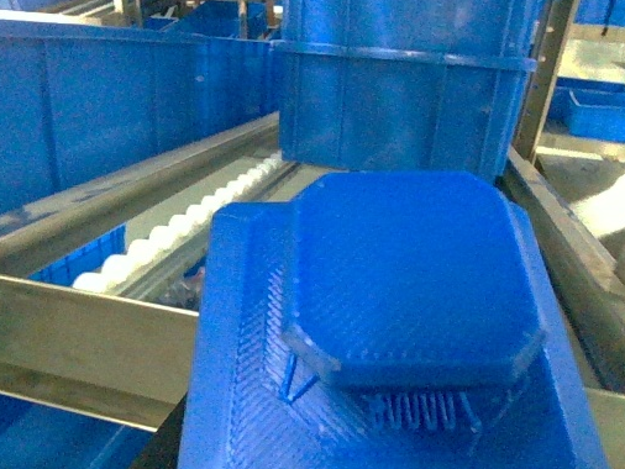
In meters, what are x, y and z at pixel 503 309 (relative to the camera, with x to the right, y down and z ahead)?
(0.024, 0.009, 0.061)

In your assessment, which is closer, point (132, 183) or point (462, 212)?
point (462, 212)

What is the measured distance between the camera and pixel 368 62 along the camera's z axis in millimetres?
684

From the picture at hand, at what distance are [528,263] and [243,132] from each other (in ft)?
2.690

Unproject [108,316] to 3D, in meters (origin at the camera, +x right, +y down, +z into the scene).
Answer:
(-0.122, 0.049, 0.296)

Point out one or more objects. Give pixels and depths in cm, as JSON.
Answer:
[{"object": "long blue crate wall", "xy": [56, 114], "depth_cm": 49.0}, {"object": "tall blue plastic bin", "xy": [403, 66], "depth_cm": 67.4}, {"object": "white roller tracks", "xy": [184, 230], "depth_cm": 49.3}]

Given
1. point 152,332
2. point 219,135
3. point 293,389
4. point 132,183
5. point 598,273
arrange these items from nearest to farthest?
point 293,389 < point 152,332 < point 598,273 < point 132,183 < point 219,135

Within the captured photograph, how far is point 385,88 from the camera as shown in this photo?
690mm

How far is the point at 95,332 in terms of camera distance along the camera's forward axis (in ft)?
0.995

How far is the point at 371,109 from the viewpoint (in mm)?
705

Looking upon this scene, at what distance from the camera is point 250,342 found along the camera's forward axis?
0.214 feet

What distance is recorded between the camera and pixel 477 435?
0.060 meters

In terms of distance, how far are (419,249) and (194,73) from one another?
788 millimetres

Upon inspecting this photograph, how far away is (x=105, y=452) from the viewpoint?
698 mm

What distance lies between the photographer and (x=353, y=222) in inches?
2.67

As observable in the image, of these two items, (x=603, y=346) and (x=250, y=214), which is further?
(x=603, y=346)

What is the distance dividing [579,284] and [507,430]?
1.253 ft

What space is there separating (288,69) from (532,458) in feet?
2.324
